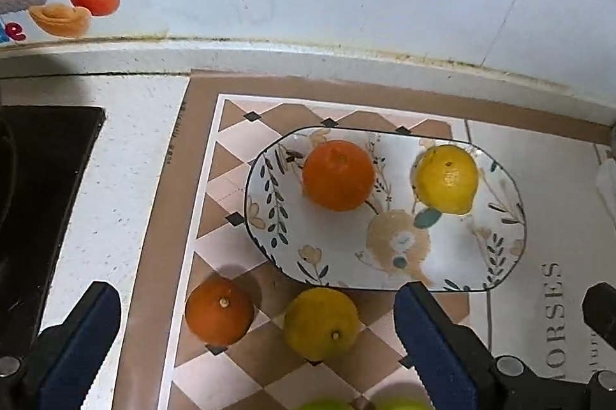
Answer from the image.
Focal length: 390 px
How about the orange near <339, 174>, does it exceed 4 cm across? yes
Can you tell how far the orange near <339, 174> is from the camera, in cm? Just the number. 32.4
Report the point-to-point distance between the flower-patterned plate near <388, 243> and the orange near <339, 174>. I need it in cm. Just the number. 8.4
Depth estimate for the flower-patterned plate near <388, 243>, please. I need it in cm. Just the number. 34.3
